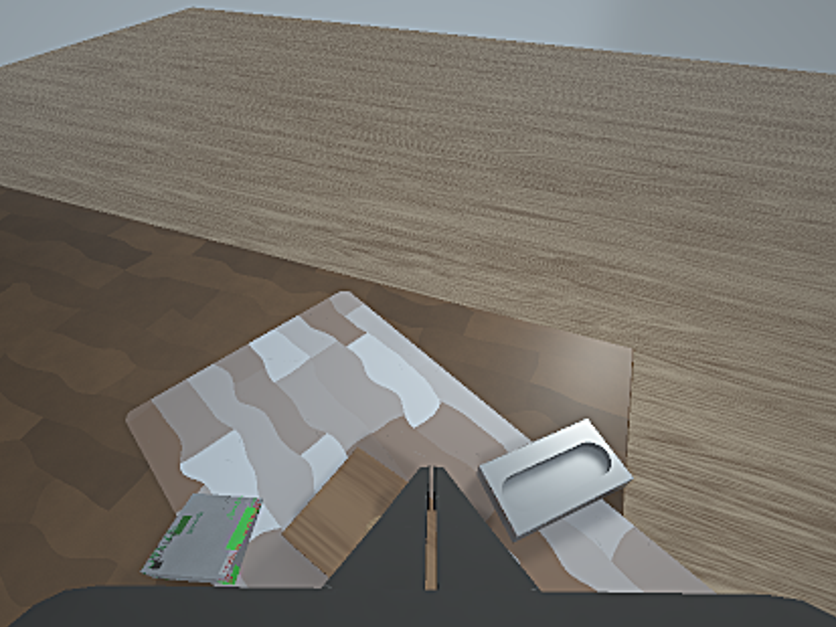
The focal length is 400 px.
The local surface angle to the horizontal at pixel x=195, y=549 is 18°.
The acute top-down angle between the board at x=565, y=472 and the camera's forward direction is 68°.
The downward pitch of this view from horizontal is 45°.
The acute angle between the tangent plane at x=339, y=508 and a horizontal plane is 0°.
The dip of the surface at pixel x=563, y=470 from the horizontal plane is 1°.
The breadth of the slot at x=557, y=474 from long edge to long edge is 3 centimeters.
